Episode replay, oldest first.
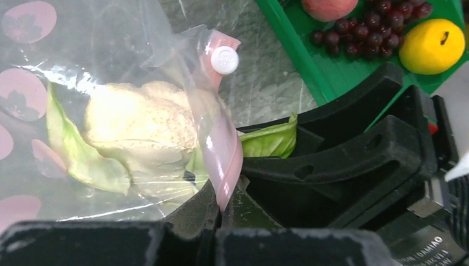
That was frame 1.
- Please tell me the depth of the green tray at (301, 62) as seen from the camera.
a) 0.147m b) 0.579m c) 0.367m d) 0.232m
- c) 0.367m
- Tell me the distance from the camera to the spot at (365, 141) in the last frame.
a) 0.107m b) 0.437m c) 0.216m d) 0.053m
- a) 0.107m
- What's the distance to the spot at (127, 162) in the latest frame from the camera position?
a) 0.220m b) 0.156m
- b) 0.156m
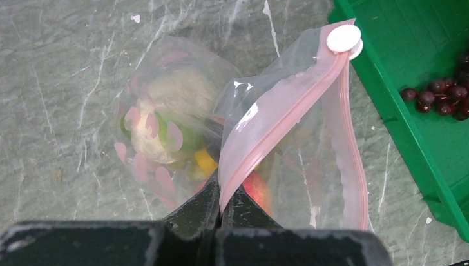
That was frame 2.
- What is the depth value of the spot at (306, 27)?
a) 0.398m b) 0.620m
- a) 0.398m
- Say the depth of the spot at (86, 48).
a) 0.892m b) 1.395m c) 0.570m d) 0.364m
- d) 0.364m
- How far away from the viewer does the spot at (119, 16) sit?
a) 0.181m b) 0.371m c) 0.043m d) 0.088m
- b) 0.371m
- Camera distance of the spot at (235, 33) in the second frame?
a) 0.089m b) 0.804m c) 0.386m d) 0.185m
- c) 0.386m
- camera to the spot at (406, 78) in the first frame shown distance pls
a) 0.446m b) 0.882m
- a) 0.446m
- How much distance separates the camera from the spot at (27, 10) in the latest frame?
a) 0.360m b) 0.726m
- a) 0.360m
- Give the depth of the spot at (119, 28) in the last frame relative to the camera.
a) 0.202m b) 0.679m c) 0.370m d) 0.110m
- c) 0.370m
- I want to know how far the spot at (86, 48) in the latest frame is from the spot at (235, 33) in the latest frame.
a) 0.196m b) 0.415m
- a) 0.196m
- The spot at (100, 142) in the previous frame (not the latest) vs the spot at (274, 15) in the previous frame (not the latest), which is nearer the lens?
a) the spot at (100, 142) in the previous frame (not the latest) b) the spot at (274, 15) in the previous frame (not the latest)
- a) the spot at (100, 142) in the previous frame (not the latest)
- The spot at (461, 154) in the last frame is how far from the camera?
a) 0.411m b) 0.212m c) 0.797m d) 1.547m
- a) 0.411m
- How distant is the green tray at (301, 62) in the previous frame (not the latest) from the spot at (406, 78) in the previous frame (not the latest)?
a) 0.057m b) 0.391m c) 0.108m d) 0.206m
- d) 0.206m
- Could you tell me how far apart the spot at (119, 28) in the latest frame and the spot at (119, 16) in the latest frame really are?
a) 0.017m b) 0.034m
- a) 0.017m
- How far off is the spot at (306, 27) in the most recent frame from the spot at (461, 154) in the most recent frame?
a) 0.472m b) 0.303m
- b) 0.303m
